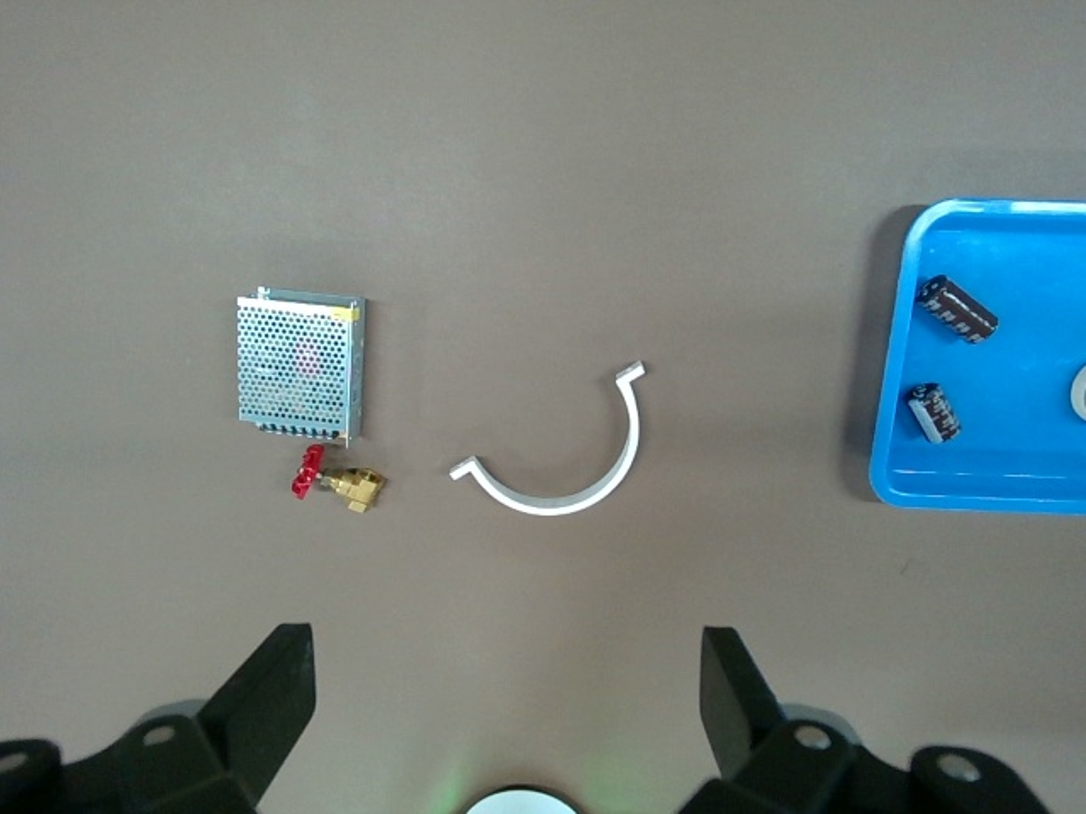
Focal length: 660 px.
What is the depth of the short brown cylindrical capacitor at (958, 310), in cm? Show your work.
True size ≈ 6.8 cm
Edge pixels: (925, 285), (990, 334)
Size in pixels = √((990 − 925)² + (334 − 285)²) = 81 px
Distance from the camera = focal length × true size / size in pixels = 660 × 6.8 / 81 = 55.4 cm
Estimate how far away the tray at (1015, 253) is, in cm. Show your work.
True size ≈ 26.4 cm
Edge pixels: (977, 509), (986, 200)
Size in pixels = √((986 − 977)² + (509 − 200)²) = 309 px
Distance from the camera = focal length × true size / size in pixels = 660 × 26.4 / 309 = 56.4 cm
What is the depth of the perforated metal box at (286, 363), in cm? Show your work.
True size ≈ 10.6 cm
Edge pixels: (238, 361), (362, 367)
Size in pixels = √((362 − 238)² + (367 − 361)²) = 124 px
Distance from the camera = focal length × true size / size in pixels = 660 × 10.6 / 124 = 56.4 cm
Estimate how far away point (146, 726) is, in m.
0.10
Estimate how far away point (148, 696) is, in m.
0.70
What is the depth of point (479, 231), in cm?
56.7
